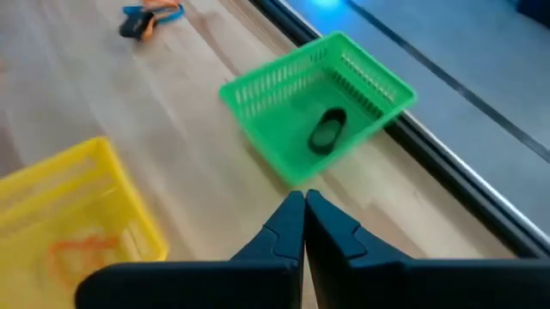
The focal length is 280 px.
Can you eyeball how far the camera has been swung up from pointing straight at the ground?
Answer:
about 30 deg
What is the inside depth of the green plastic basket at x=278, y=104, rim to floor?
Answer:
about 0.054 metres
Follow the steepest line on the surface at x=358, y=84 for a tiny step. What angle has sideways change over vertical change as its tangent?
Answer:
about 10 deg
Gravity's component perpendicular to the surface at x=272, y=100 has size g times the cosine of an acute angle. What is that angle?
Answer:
about 77 deg
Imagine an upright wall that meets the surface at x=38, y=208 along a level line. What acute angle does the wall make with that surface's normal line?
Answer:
about 79 deg
